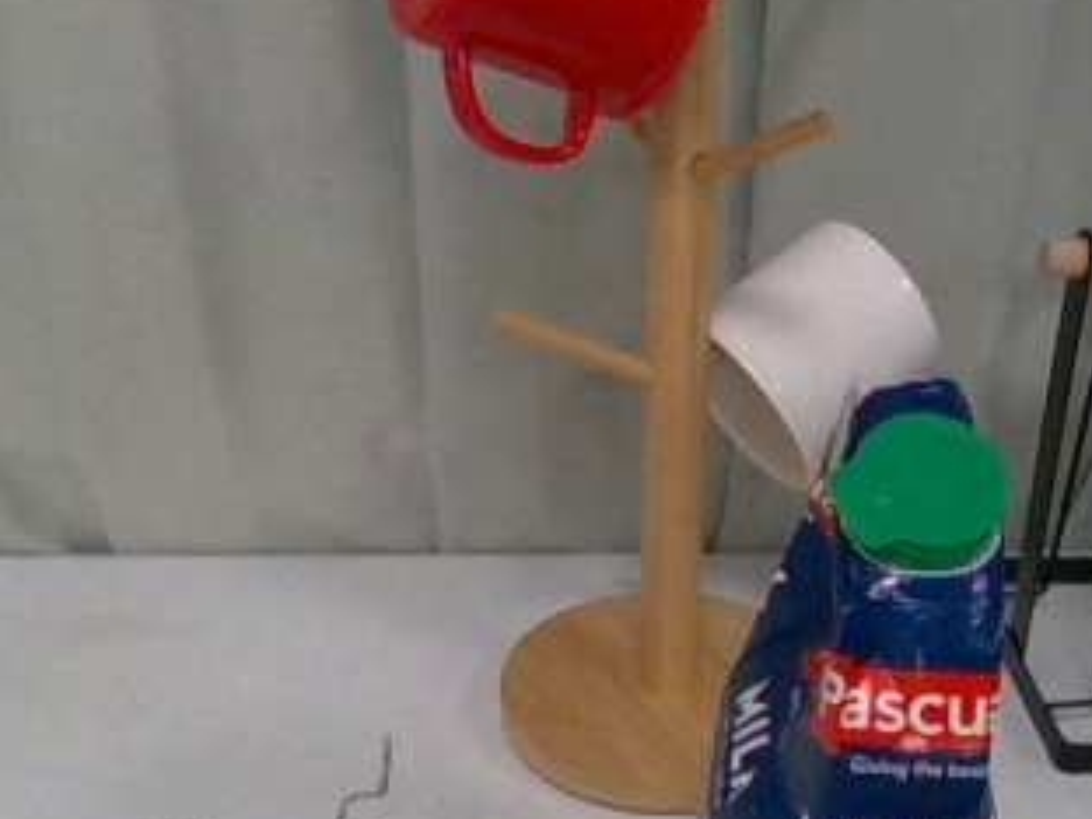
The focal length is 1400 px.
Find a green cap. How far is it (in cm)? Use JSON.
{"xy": [915, 484], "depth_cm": 26.2}
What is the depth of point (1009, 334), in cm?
55.9
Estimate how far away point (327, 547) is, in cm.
61.6
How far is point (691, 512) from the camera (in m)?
0.475
